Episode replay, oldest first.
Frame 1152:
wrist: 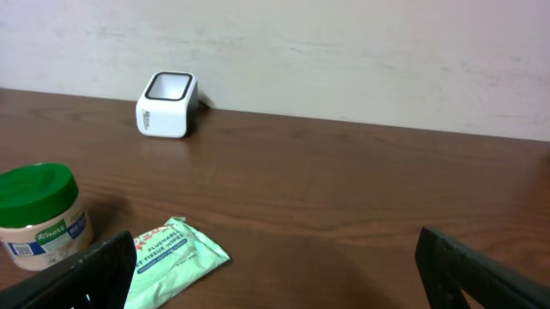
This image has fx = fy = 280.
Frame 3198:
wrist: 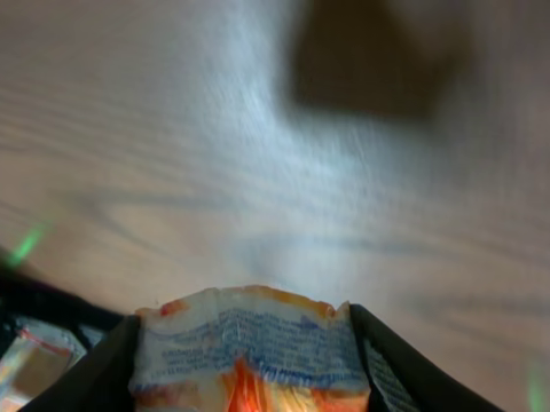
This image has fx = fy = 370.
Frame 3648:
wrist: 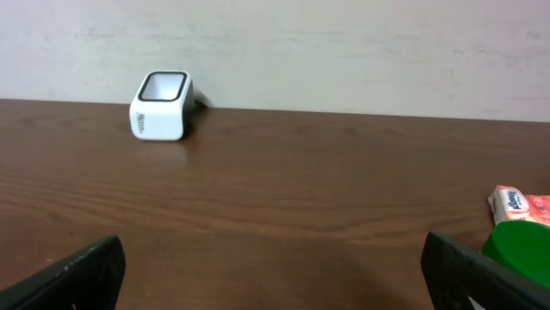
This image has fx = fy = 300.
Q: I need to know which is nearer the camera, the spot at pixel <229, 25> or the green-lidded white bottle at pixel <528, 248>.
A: green-lidded white bottle at pixel <528, 248>
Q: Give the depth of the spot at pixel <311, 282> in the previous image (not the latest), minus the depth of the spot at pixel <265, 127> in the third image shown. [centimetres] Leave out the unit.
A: -33.9
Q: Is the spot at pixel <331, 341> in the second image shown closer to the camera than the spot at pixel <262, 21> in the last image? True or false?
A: True.
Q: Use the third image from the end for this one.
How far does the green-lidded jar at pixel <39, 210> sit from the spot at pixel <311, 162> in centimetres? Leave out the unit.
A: 34.2
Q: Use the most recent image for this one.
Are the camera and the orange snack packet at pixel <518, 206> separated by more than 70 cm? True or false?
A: False.
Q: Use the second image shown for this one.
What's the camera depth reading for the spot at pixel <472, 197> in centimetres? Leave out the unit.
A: 14.0
